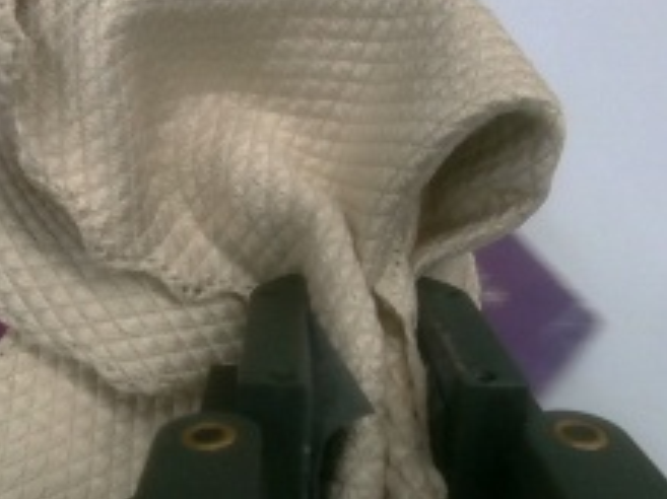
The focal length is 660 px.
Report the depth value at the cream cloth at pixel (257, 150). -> ~9.3 cm
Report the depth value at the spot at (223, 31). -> ~9.2 cm
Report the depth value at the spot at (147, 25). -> ~8.8 cm
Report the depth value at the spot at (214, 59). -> ~9.3 cm
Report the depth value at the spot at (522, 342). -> ~13.7 cm
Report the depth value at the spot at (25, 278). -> ~8.5 cm
